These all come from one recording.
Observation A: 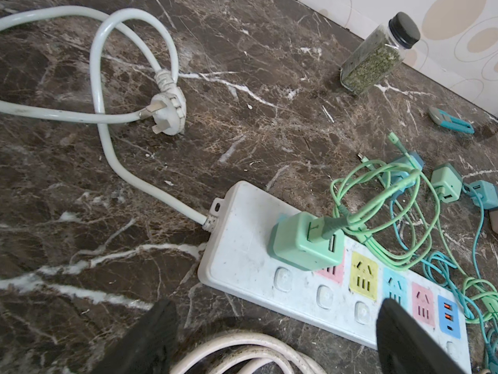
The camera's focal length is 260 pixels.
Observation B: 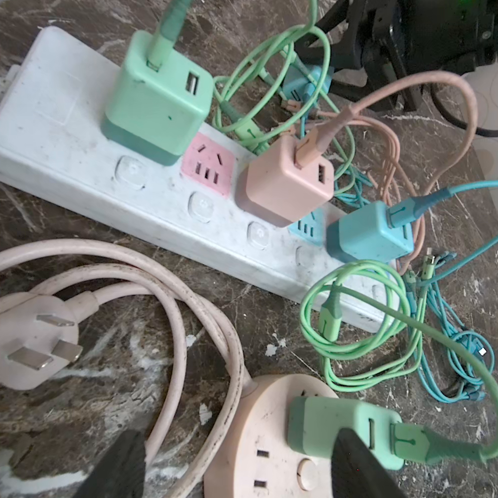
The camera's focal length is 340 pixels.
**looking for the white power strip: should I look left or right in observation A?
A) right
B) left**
A

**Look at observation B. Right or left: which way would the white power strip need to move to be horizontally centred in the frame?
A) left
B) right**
B

